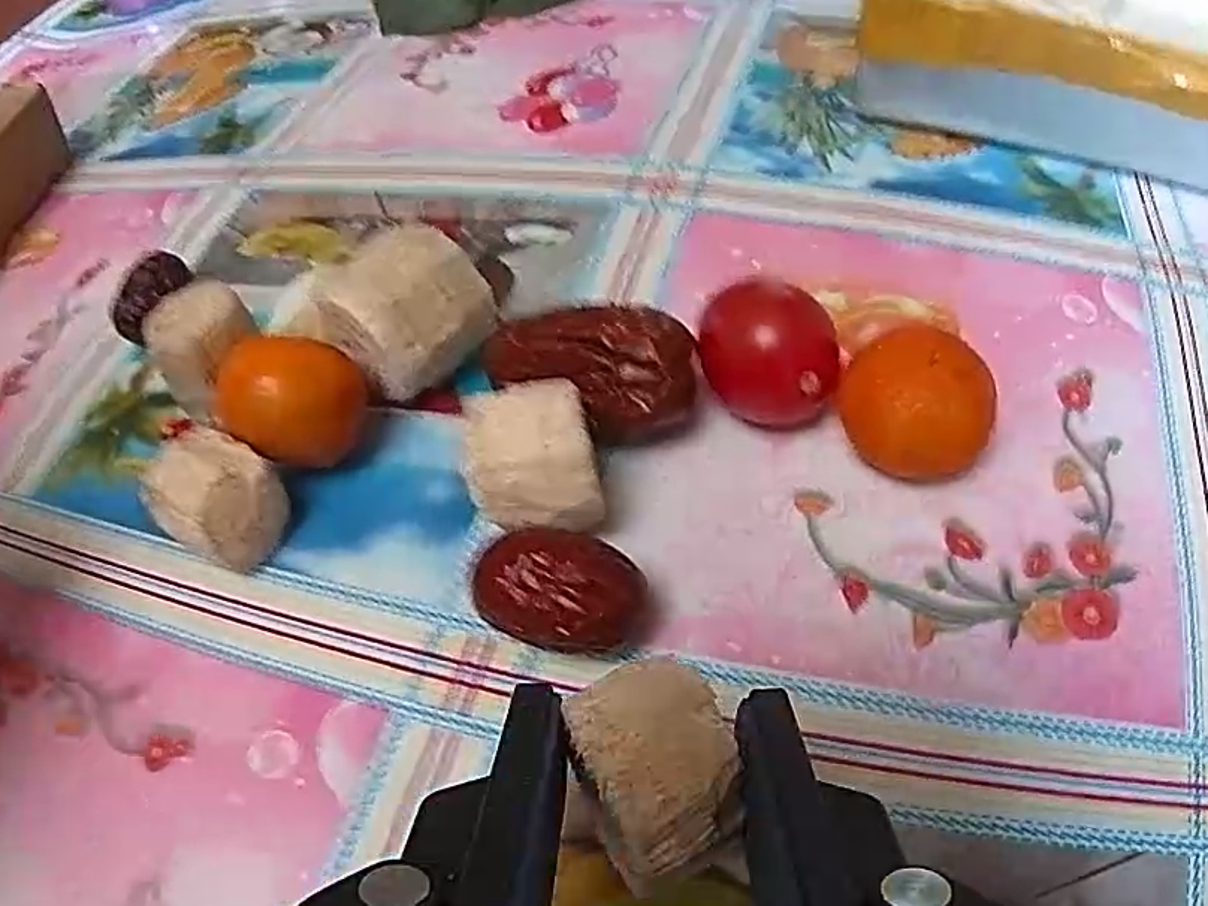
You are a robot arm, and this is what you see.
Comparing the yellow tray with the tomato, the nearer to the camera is the tomato.
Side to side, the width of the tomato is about 2.9cm.
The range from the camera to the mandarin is 17.9cm.
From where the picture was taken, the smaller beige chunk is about 10.9cm away.
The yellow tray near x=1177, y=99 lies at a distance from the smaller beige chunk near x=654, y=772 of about 23.9cm.
